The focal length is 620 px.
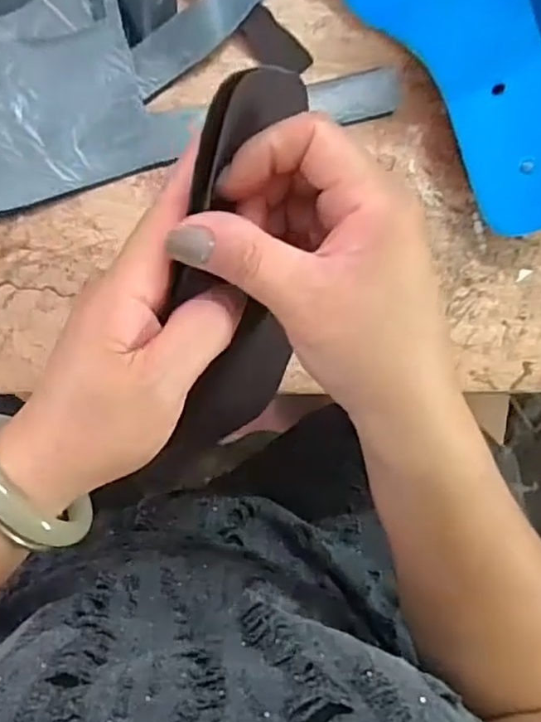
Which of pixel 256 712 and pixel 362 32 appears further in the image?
pixel 362 32

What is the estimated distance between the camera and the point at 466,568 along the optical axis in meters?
0.294

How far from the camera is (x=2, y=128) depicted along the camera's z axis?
34.8 cm

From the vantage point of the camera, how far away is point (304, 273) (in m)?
0.234

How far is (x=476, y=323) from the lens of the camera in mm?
395

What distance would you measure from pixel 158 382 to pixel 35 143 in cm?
20.6

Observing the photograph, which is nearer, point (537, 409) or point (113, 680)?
point (113, 680)

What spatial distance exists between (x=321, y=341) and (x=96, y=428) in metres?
0.091

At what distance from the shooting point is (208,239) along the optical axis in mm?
223

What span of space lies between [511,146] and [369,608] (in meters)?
0.302

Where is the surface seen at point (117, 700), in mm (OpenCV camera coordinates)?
(-57, 126, 211)

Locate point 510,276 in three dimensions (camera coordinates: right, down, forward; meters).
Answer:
(0.138, -0.046, 0.404)

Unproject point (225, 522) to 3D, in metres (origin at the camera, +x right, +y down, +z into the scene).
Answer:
(-0.035, 0.122, 0.450)

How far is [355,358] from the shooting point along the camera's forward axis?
0.807 ft

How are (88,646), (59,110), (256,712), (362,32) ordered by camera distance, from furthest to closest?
(362,32)
(59,110)
(88,646)
(256,712)

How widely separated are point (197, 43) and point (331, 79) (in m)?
0.082

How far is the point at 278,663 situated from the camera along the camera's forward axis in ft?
0.777

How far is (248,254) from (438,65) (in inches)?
9.12

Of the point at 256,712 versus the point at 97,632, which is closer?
the point at 256,712

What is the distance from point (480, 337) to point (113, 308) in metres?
0.246

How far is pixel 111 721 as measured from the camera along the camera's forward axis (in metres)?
0.202

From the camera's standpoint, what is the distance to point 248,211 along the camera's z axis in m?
0.257

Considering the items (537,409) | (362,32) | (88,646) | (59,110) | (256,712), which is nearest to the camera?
(256,712)
